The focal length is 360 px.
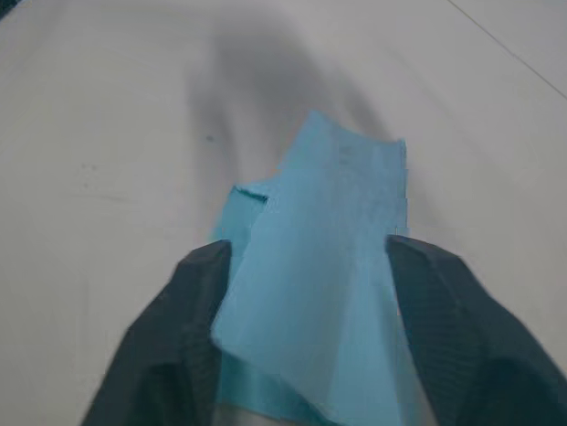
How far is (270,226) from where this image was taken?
0.347ft

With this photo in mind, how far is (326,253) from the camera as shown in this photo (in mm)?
108

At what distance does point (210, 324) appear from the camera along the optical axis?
2.73 inches

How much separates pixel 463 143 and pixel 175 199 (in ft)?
0.508

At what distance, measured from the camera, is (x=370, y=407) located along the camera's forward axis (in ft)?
0.292

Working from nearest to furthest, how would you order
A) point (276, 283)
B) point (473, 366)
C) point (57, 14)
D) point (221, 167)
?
point (473, 366) → point (276, 283) → point (221, 167) → point (57, 14)

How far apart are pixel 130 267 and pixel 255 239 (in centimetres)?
4.3

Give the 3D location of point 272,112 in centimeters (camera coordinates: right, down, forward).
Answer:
(-0.6, -5.0, 17.9)

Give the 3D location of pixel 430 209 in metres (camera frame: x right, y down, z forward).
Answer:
(0.064, -0.001, 0.156)

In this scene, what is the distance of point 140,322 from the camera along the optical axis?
65 mm

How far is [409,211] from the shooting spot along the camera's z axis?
0.145 metres

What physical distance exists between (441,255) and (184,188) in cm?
9.4

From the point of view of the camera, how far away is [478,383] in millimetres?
61

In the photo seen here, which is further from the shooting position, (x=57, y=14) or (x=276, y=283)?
(x=57, y=14)

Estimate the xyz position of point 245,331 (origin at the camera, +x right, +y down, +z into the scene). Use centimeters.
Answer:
(-0.8, 2.5, 7.6)

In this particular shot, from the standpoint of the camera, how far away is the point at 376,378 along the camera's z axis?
0.093 meters

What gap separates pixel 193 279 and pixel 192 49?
17.2 cm

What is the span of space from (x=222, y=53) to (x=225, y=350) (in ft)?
0.591

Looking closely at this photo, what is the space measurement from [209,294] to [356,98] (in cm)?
16.7

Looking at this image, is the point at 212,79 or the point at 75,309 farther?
the point at 212,79

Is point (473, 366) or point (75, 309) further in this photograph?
point (75, 309)

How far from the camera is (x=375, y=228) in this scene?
128 millimetres

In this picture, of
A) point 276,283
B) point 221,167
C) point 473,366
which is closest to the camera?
point 473,366
